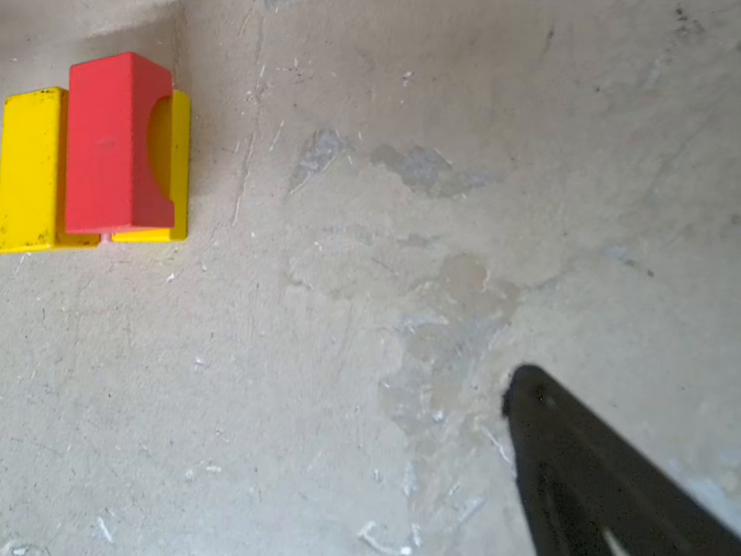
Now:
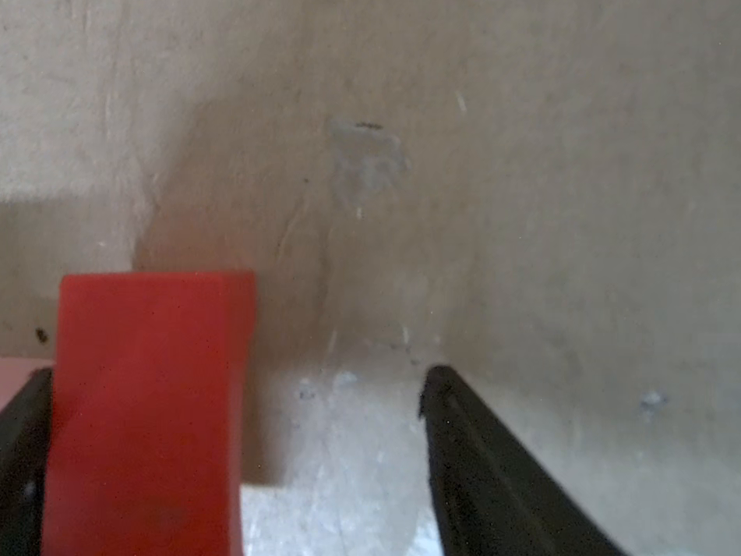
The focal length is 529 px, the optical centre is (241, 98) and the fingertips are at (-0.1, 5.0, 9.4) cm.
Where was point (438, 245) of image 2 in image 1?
[311, 18]
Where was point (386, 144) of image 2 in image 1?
out of view
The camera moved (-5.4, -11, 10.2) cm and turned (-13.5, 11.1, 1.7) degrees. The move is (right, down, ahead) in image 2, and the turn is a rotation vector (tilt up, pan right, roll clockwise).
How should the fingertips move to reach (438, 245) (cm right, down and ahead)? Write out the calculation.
In image 1: (311, 18)
Lens distortion: small
Without the rotation = (311, 18) rotated by (13.5, -11.1, -1.7) degrees = (204, -117)
Parallax in y = -117 − 245 = -362 px
Pixels from centre = -117 − 98 = -215 px
Depth = (focal length × move down − pixels from centre × move ahead) / parallax = (529 × (-11) − (-215) × 10.2) / (-362) = (-5819 − (-2193)) / (-362) = -3626 / (-362) = 10.0 cm
Right of the camera ≈ 3.7 cm
Down from the camera ≈ 2.6 cm
From the fingertips = (right, down, depth) − fingertips = (3.7, 2.6, 10.0) − (-0.1, 5.0, 9.4) = (3.8, -2.4, 0.6) cm
Between the fingers? no
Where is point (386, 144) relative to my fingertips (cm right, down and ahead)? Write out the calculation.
In image 1: out of view, so can't triangulate
Depth by eye ≈ 10.8 cm
Right of the camera = (x − centre x) × depth / focal length = (386 − 241) × 10.8 / 529 = 3.0 cm
Down from the camera = (y − centre y) × depth / focal length = (144 − 98) × 10.8 / 529 = 0.9 cm
From the fingertips = (right, down, depth) − fingertips = (3.0, 0.9, 10.8) − (-0.1, 5.0, 9.4) = (3.1, -4.1, 1.4) cm
Between the fingers? no
